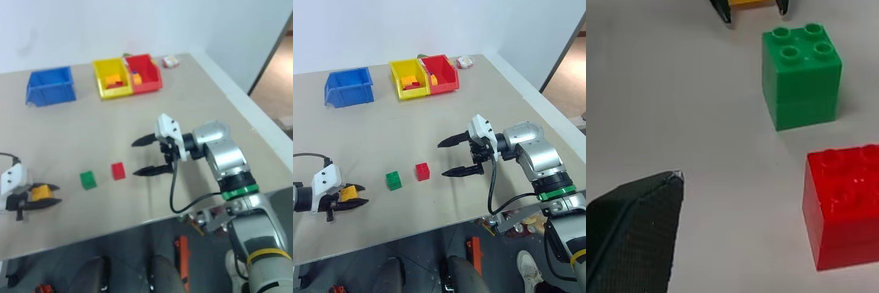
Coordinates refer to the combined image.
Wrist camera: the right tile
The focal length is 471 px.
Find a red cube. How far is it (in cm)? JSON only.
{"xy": [854, 205], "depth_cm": 15.0}
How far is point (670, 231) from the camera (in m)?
0.093
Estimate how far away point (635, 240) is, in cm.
7.4
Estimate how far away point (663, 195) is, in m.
0.088
